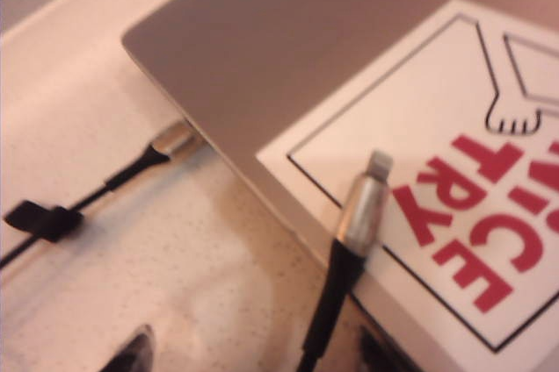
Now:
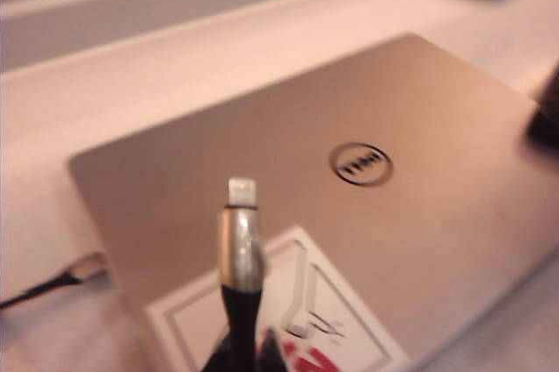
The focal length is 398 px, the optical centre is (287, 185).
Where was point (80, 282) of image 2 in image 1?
[167, 159]
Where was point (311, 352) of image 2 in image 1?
[550, 147]
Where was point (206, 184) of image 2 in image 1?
[295, 1]
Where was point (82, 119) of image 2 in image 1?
[136, 11]
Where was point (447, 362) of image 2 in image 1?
out of view
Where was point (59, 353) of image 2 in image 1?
[162, 247]
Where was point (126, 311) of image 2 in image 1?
[233, 182]
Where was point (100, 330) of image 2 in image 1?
[207, 211]
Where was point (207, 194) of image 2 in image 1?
[300, 10]
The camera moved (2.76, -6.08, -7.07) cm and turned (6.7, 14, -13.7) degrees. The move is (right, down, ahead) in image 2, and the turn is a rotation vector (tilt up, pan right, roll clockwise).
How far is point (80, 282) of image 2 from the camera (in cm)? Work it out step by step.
Same point in image 1: (167, 159)
Lens distortion: small
Corrected for the turn = (167, 159) rotated by (-6.7, -14, 13.7) degrees = (57, 162)
Disparity in y = 162 - 282 = -120 px
Pixels from centre = 162 - 185 = -23 px
Depth = (focal length * move down - pixels from centre * move ahead) / disparity = (398 * (-6.08) - (-23) * (-7.07)) / (-120) = (-2419.84 - 162.61) / (-120) = -2582.45 / (-120) = 21.5 cm
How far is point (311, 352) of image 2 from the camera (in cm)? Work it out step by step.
Same point in image 1: (550, 147)
Lens distortion: small
Corrected for the turn = (550, 147) rotated by (-6.7, -14, 13.7) degrees = (425, 241)
Disparity in x = 425 - 311 = 114 px
Pixels from centre = 425 - 287 = 138 px
Depth = (focal length * move right - pixels from centre * move ahead) / disparity = (398 * 2.76 - 138 * (-7.07)) / 114 = (1098.48 - (-975.66)) / 114 = 2074.14 / 114 = 18.2 cm
